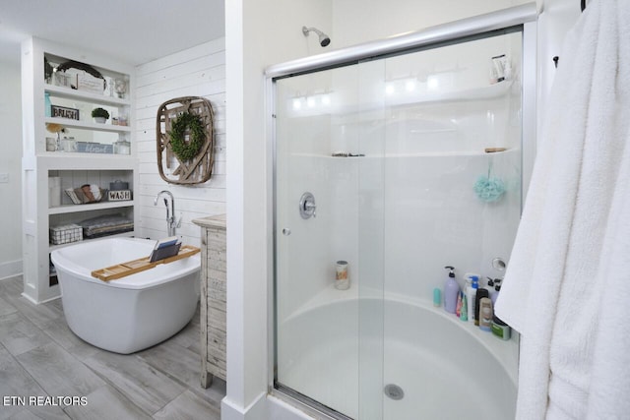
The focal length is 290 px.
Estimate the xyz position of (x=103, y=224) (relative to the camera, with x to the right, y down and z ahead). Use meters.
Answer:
(-2.40, 0.17, 3.24)

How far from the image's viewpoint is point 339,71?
1.45 meters

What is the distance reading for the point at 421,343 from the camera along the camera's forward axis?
1801 millimetres

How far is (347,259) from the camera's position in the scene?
208 centimetres

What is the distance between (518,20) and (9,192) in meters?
4.81

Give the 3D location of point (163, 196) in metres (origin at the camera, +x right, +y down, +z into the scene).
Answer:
(-1.69, -0.15, 3.19)

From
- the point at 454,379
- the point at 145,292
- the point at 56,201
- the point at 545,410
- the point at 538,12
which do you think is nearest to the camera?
the point at 545,410

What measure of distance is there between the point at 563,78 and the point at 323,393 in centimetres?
157

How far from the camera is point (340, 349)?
5.77 feet

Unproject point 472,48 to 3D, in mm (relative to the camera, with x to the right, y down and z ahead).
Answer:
(777, -794, 1403)

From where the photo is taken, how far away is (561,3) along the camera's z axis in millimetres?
766

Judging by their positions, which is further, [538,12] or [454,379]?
[454,379]

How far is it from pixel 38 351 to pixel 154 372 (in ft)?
3.06

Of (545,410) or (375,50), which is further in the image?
(375,50)

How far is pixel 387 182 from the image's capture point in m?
1.86

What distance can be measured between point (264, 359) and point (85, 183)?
3190 mm

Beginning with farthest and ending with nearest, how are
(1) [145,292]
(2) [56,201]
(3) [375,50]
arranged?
(2) [56,201] → (1) [145,292] → (3) [375,50]

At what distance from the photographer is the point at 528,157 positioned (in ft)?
2.99

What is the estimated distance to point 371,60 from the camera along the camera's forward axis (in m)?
1.26

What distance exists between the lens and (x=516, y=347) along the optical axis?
1.27 metres

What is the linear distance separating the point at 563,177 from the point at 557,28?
53 cm

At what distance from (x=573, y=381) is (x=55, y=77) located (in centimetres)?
423
